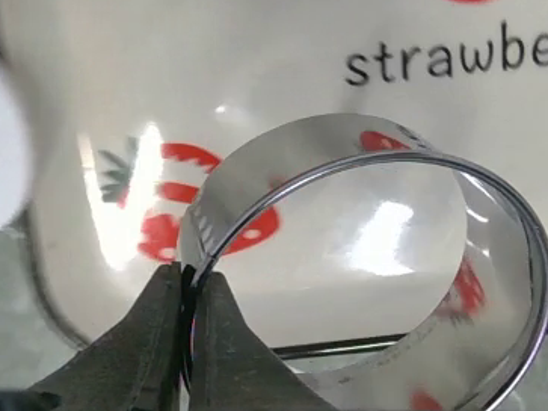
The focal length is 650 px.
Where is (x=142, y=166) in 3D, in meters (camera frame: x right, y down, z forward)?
(-0.049, -0.014, 0.240)

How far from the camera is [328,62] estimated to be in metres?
0.237

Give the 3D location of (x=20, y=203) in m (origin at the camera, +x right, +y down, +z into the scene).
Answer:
(-0.089, -0.001, 0.222)

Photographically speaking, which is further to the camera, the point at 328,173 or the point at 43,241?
the point at 43,241

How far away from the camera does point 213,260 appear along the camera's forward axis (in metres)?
0.125

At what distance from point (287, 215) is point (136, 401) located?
0.577 feet

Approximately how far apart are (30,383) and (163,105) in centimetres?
12.8

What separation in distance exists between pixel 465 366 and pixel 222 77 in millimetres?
133

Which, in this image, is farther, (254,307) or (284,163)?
(254,307)

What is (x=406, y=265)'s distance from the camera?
0.843 ft

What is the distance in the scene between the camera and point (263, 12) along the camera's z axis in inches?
9.09

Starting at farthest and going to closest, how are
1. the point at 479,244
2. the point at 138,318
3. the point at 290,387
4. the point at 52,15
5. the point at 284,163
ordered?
the point at 52,15 → the point at 479,244 → the point at 284,163 → the point at 138,318 → the point at 290,387

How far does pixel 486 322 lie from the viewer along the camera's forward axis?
153 millimetres

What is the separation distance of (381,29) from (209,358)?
17.3cm

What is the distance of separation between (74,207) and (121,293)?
3.8 centimetres

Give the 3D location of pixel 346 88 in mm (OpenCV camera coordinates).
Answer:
(26, -42, 239)

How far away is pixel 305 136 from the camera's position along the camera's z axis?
13.9 centimetres

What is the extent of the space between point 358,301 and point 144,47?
12.6cm

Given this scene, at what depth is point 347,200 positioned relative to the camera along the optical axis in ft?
0.816

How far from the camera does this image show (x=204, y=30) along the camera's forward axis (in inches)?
9.08

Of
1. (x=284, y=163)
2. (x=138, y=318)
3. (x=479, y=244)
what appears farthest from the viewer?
(x=479, y=244)

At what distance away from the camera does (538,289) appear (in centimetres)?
14.3

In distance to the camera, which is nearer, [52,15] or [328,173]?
[328,173]
